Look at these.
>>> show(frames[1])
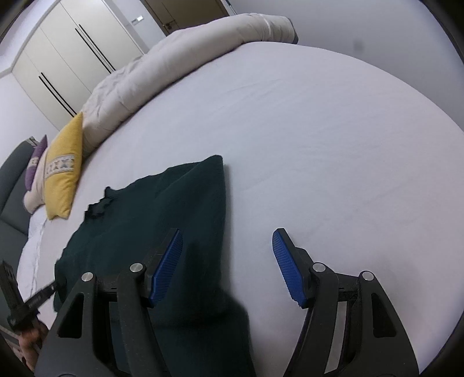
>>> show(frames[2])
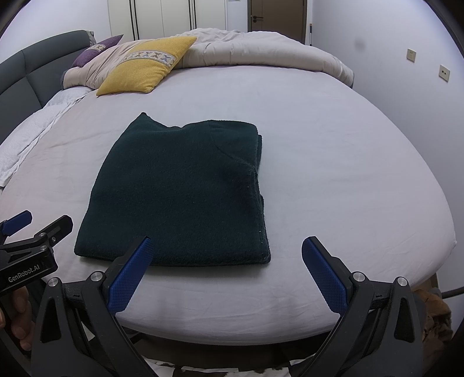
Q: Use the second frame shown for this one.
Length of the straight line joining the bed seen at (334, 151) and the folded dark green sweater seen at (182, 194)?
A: 29.5 cm or so.
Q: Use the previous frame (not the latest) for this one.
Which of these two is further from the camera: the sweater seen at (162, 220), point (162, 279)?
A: The sweater seen at (162, 220) is deeper.
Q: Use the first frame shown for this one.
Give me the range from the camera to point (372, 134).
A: Somewhere near 14.5 cm.
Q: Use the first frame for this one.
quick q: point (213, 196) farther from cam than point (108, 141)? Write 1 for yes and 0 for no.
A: 0
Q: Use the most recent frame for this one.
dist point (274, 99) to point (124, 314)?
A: The distance is about 55.7 cm.
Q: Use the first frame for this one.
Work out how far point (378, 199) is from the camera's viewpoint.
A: The depth is 11.6 cm.
